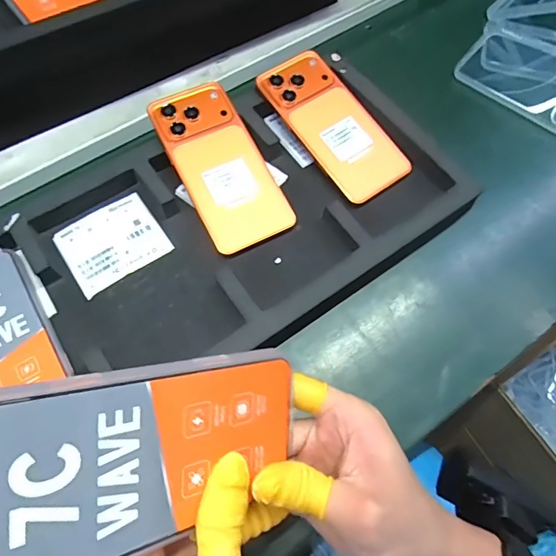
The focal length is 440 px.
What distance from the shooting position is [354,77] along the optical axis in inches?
17.83

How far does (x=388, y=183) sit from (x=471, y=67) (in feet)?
0.707

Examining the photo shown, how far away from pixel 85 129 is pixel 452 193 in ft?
1.169

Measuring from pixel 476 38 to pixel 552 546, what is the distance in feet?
1.660

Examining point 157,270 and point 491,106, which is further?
point 491,106

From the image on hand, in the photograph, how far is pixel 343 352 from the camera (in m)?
0.369

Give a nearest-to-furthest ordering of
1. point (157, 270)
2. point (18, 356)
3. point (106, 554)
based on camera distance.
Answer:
point (106, 554)
point (18, 356)
point (157, 270)

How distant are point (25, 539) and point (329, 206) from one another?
30.9 centimetres

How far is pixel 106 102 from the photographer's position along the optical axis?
1.445ft

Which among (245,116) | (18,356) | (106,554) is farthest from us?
(245,116)

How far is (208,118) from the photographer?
0.411 m

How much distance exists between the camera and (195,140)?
40.4 cm

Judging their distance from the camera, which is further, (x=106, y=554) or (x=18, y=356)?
(x=18, y=356)

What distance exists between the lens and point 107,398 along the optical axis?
0.571ft

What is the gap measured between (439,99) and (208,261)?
32.7cm

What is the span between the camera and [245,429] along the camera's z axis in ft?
0.717

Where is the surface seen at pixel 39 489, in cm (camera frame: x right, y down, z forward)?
(-8.6, 7.6, 15.8)

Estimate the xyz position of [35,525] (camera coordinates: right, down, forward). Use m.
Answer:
(-0.088, 0.089, 0.159)

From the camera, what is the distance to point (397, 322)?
379mm

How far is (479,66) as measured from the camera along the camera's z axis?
0.508 metres

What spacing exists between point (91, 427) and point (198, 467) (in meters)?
0.056

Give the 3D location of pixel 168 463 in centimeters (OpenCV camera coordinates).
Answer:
(-4.8, 8.1, 19.2)
